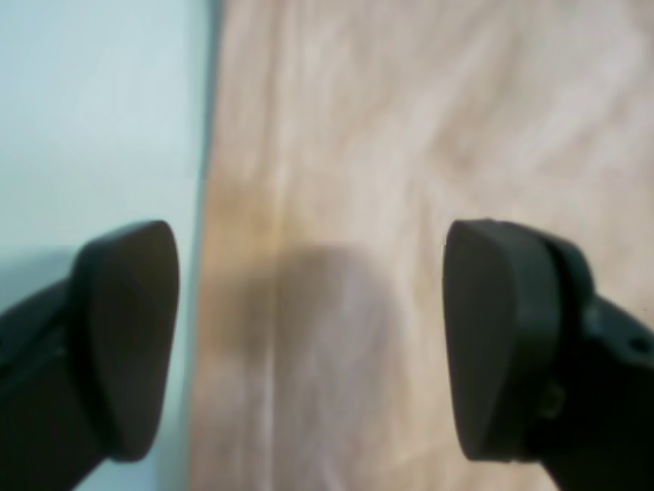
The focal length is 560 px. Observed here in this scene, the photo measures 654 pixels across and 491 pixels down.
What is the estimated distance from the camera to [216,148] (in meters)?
0.161

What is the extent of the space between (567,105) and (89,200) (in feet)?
0.446

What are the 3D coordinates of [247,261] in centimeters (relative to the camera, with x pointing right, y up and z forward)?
(-2.1, -0.5, 15.1)

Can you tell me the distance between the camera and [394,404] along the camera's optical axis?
13.9 cm

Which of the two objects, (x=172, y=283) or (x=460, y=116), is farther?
(x=460, y=116)

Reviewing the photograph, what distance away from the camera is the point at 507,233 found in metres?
0.091

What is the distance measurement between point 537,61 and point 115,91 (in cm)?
12.2

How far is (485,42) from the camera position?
166mm

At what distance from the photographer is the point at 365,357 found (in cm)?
14.2

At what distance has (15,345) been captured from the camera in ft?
0.246

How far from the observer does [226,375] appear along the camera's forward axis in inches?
5.60

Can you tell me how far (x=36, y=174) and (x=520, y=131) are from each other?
0.137 meters

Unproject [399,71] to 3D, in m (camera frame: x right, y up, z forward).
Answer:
(0.021, 0.049, 0.164)

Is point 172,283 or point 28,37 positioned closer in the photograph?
point 172,283

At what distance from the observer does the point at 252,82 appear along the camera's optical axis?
6.52 inches

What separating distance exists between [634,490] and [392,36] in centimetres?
13.5

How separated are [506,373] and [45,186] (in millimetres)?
138

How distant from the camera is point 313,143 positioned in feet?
0.523

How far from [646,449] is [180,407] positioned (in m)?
0.107

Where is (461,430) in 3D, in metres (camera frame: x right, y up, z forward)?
(0.024, -0.033, 0.096)

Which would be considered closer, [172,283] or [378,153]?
[172,283]
